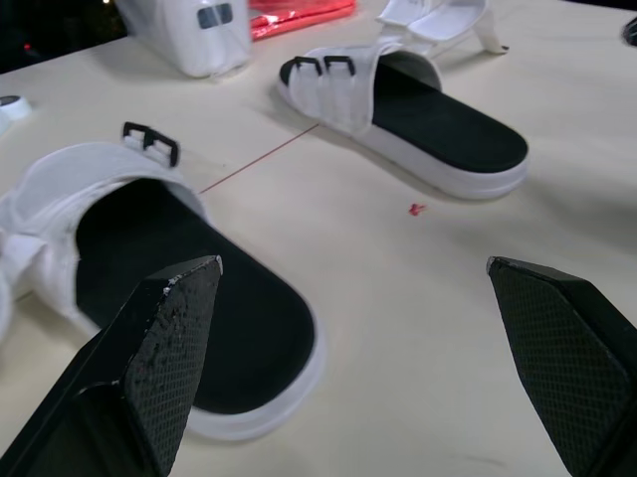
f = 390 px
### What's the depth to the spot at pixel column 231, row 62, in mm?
Roughly 407 millimeters

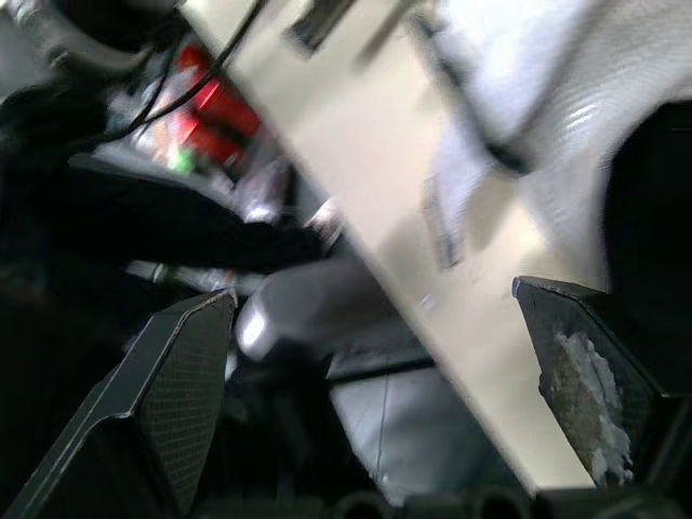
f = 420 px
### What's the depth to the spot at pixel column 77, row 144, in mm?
Roughly 252 millimeters

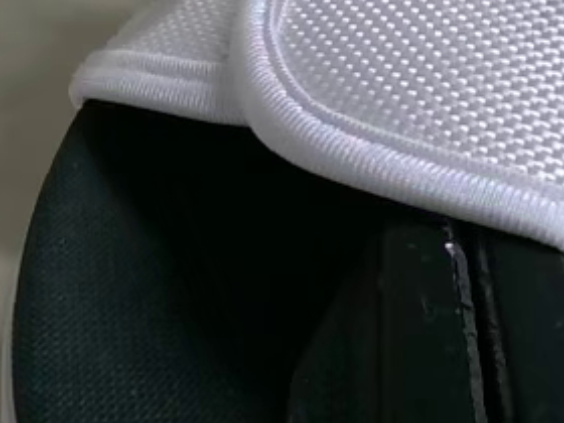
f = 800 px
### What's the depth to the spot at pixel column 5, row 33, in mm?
Roughly 147 millimeters

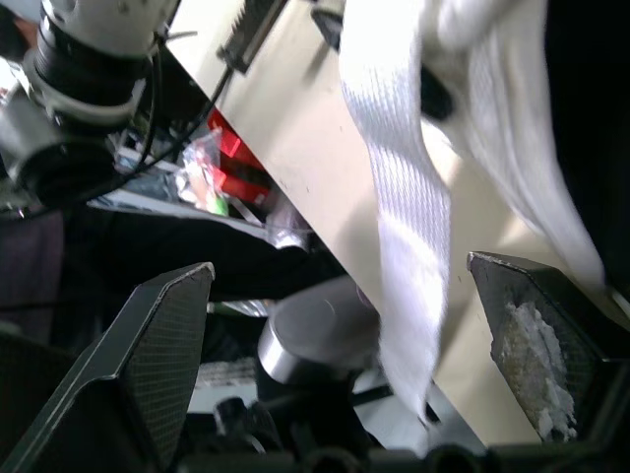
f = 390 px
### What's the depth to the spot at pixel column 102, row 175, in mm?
Roughly 258 millimeters

